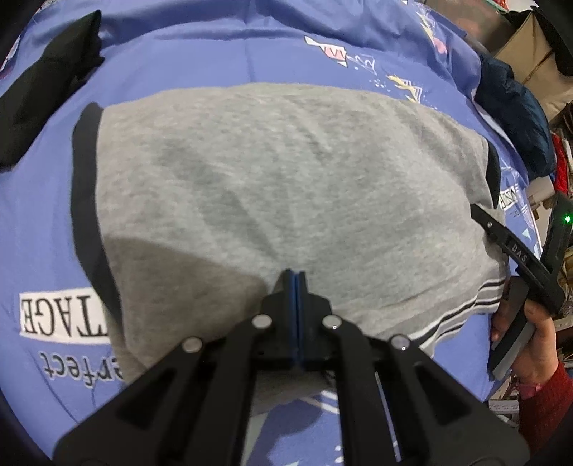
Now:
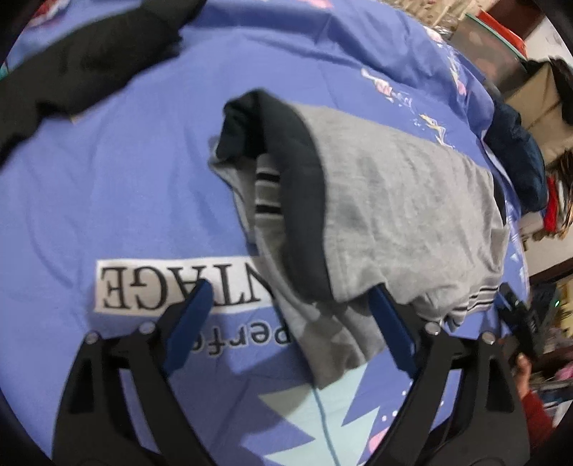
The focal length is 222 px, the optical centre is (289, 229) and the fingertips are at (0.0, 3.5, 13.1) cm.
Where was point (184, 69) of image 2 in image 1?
[89, 96]
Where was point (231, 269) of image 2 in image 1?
[90, 300]
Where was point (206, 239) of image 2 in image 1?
[73, 271]
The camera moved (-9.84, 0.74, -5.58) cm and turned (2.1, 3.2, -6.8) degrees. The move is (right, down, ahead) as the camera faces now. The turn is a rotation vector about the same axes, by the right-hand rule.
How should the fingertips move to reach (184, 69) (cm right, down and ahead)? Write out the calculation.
Same point in image 1: (89, 96)
Lens distortion: too large to triangulate
Depth by eye ~ 19.3 cm
Right of the camera ~ -12.6 cm
Down from the camera ~ -19.1 cm
From the fingertips = (right, down, depth) - fingertips = (-12.6, -19.1, 19.3) - (0.0, 3.5, 13.1) = (-12.6, -22.6, 6.2) cm
Is that point where the fingertips would close? no
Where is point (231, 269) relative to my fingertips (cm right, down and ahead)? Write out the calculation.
Same point in image 1: (90, 300)
Lens distortion: too large to triangulate
Depth by eye ~ 13.8 cm
Right of the camera = (x - centre x) * depth / focal length = (231 - 289) * 13.8 / 222 = -3.6 cm
Down from the camera = (y - centre y) * depth / focal length = (269 - 229) * 13.8 / 222 = 2.5 cm
From the fingertips = (right, down, depth) - fingertips = (-3.6, 2.5, 13.8) - (0.0, 3.5, 13.1) = (-3.6, -1.0, 0.7) cm
Is that point where the fingertips would close? maybe
